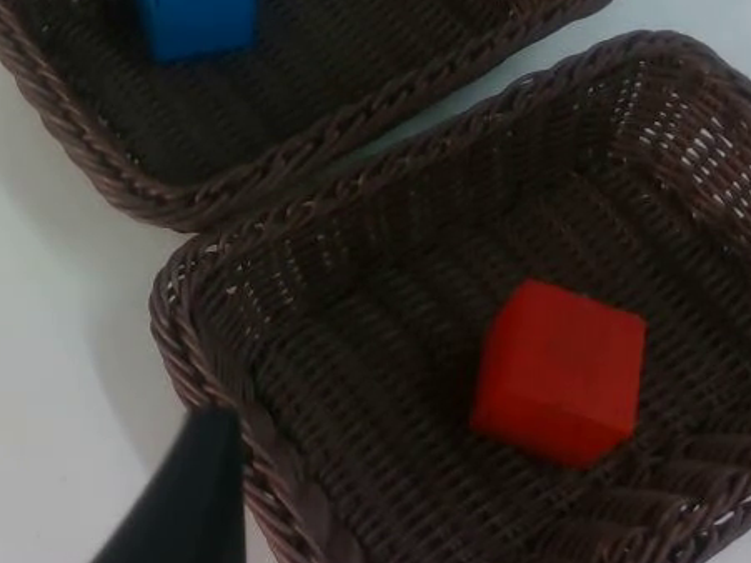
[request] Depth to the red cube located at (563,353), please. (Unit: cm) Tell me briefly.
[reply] The distance between the lens and the red cube located at (563,353) is 39 centimetres.
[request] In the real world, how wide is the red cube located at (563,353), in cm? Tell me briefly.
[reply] The estimated width of the red cube located at (563,353) is 6 centimetres.
